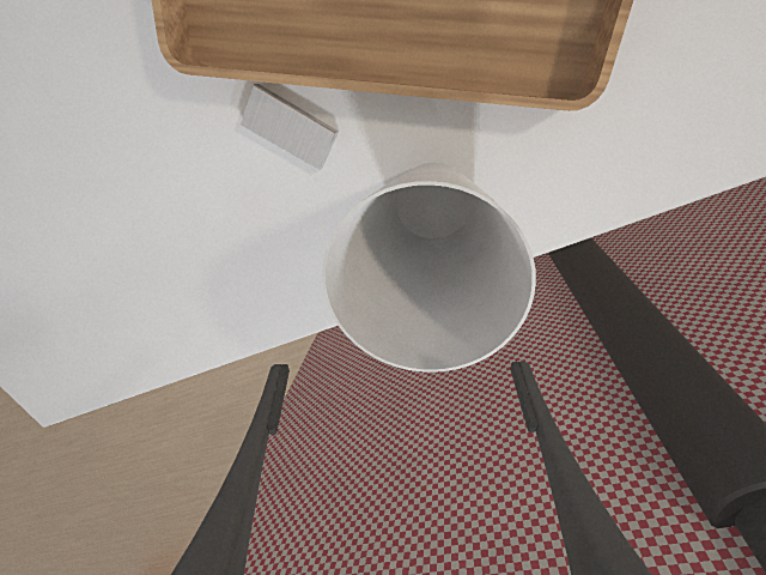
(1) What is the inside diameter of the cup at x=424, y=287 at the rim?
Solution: 81 mm.
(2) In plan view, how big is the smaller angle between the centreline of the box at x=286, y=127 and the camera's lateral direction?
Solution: 29°.
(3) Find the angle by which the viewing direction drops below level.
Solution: 62°.
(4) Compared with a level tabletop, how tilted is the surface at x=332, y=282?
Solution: 84°.
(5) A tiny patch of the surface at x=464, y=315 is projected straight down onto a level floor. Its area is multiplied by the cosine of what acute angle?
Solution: 83°.
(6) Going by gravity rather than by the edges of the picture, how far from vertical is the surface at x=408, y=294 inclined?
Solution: 7°.
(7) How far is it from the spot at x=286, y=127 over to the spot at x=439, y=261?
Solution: 129 mm.
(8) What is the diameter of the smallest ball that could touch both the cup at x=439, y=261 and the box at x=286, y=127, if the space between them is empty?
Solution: 49 mm.
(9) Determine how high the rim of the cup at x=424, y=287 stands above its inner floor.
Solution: 125 mm.
